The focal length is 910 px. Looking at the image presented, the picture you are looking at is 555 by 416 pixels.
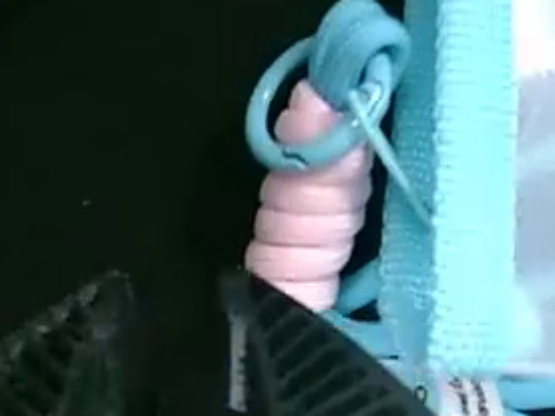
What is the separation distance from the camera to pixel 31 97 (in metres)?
0.153

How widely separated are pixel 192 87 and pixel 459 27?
47mm

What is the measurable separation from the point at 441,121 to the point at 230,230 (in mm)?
44

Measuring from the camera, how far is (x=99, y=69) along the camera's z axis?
15.4cm

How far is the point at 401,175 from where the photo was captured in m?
0.137

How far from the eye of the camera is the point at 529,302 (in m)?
0.160

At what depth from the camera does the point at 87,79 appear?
0.154 m

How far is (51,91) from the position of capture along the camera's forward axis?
15.3cm

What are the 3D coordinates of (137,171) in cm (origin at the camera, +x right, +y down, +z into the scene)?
(-2.4, -0.6, 15.5)

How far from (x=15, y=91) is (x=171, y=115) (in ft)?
0.089

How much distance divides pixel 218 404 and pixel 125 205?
3.8 cm

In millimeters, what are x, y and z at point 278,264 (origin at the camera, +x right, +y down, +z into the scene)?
(0, 9, 141)

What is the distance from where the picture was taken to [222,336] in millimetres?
157

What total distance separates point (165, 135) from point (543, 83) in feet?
0.215

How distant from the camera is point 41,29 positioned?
15.3 centimetres

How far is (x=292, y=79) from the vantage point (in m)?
0.147

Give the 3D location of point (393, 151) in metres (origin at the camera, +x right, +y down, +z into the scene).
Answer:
(0.018, -0.009, 0.140)
